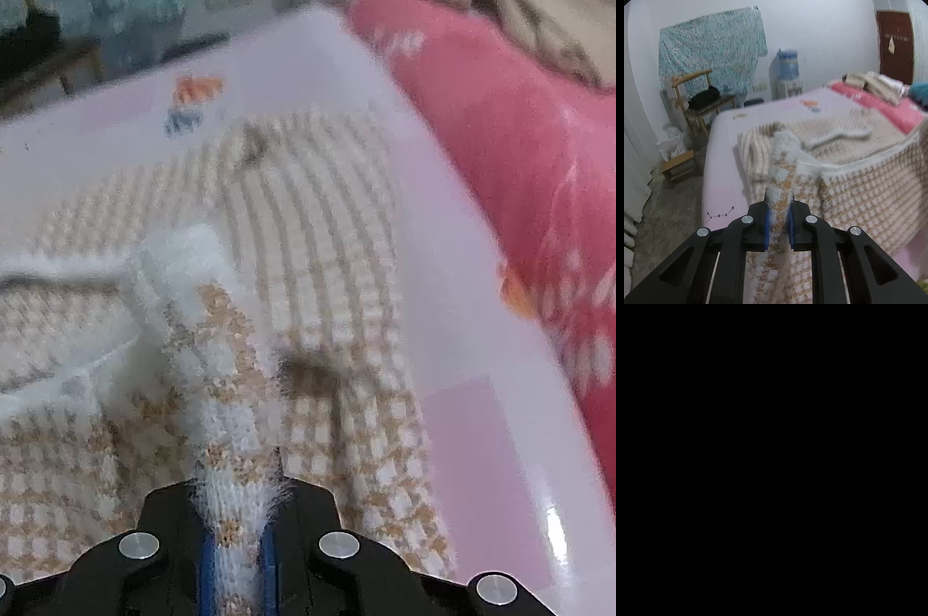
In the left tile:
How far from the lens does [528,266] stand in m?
0.261

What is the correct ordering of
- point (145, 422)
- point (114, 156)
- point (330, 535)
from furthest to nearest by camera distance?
point (114, 156)
point (145, 422)
point (330, 535)

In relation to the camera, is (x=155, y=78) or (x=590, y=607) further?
(x=155, y=78)

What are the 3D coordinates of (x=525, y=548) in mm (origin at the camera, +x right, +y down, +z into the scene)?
(91, 95, 173)

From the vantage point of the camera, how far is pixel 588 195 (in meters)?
0.257

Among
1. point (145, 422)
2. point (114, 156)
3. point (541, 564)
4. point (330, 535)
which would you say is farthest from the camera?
point (114, 156)

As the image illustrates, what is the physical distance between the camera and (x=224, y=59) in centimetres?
55.4

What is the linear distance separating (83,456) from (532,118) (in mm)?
338

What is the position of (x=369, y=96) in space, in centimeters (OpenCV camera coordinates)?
(5.6, -17.8, 39.9)

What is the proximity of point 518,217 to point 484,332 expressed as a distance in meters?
0.085

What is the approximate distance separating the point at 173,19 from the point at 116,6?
0.217m

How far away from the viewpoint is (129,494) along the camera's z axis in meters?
0.131

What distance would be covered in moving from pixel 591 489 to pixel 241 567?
6.85 inches

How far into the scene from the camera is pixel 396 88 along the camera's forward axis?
0.407 metres

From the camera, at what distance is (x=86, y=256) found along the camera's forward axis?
27.9cm

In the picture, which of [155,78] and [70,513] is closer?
[70,513]

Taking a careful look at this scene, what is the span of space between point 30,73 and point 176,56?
2.030 ft

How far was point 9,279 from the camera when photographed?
0.275m

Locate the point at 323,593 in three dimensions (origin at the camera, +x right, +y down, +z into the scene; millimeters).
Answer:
(3, 45, 70)

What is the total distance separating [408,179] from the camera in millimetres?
314

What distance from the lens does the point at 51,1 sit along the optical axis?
1.387m

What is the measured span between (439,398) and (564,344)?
0.245 ft

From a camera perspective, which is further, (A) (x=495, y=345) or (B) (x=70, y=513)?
(A) (x=495, y=345)
